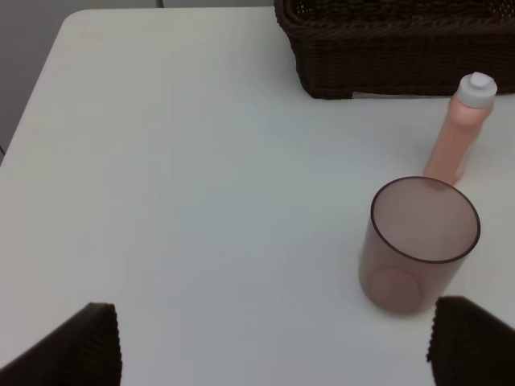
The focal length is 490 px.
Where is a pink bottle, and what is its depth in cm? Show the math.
Pixel: (460, 133)
Edges: (444, 120), (477, 135)
Size in the image = sqrt((477 - 444)^2 + (135 - 120)^2) = 36 px
True size ≈ 3.0 cm
Depth = focal length * true size / size in the image = 490 * 3.0 / 36 = 40.8 cm
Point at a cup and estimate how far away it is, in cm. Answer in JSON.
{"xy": [423, 240], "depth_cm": 38.4}
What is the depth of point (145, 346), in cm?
37.3
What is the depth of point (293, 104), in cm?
54.6
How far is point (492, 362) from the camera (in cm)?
9.2
